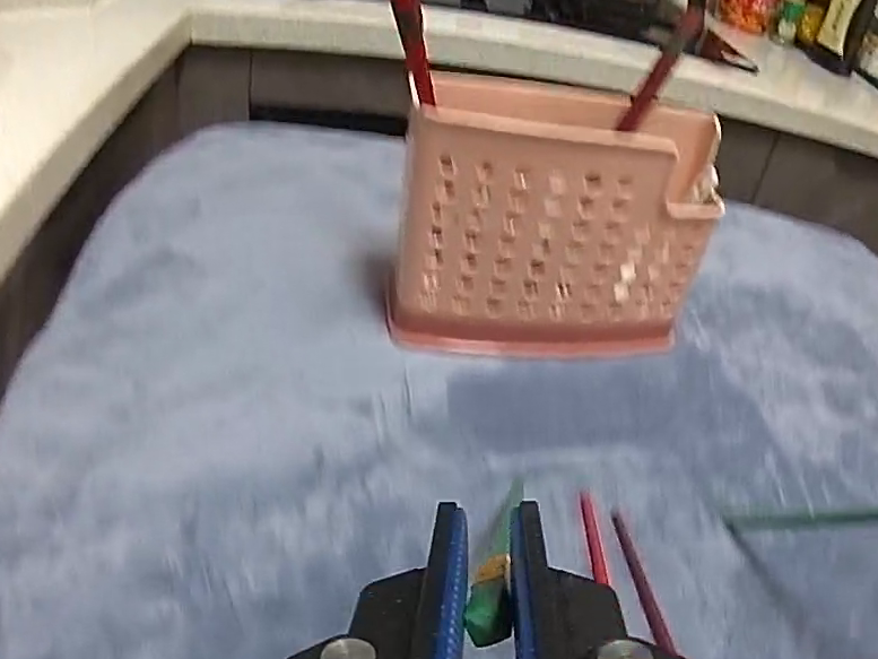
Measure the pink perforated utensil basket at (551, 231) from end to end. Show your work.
Actual span ≈ 16.0 cm
Edge pixels: (543, 355), (575, 89)
Span in the image = sqrt((575 - 543)^2 + (355 - 89)^2) = 268 px
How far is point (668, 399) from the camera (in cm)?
40.5
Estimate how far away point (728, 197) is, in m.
0.958
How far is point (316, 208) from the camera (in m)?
0.501
